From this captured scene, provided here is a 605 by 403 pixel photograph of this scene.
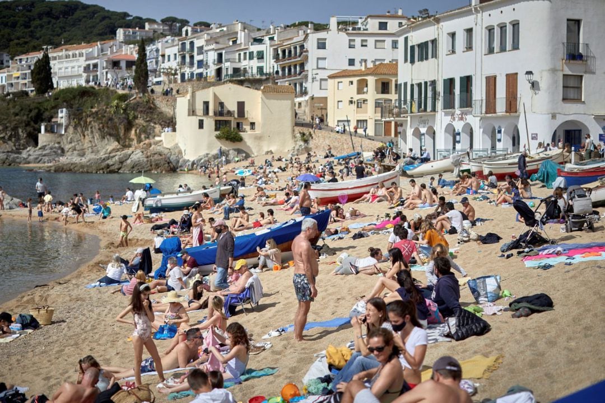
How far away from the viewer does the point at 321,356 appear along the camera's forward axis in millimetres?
7785

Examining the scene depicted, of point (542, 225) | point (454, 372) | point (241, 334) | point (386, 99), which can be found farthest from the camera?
point (386, 99)

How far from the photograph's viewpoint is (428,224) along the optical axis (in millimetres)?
12805

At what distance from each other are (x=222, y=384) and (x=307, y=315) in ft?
12.9

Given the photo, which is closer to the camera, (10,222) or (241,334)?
(241,334)

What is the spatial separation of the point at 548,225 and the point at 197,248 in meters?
8.18

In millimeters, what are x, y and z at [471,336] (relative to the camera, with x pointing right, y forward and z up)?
(2066, 7906, -1649)

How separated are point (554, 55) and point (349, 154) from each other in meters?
19.1

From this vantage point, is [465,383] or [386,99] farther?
[386,99]

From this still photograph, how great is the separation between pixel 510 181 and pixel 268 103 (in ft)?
148

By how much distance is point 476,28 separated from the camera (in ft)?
105

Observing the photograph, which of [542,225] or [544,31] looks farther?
[544,31]

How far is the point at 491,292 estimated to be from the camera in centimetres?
930

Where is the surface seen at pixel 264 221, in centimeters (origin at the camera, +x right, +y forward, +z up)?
(-126, 2167, -68)

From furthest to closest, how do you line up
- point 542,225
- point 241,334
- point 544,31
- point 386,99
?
1. point 386,99
2. point 544,31
3. point 542,225
4. point 241,334

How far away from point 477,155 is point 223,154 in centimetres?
3513

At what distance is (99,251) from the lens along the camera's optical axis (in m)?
22.0

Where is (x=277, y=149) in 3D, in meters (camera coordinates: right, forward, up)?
(-2.46, 63.97, 5.11)

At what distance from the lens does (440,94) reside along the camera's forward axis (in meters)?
35.4

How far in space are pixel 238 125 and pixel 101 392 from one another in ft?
191

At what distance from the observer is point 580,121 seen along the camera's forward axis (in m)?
29.7

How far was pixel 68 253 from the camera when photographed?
21.9 m

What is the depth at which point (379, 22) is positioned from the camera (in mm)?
69375
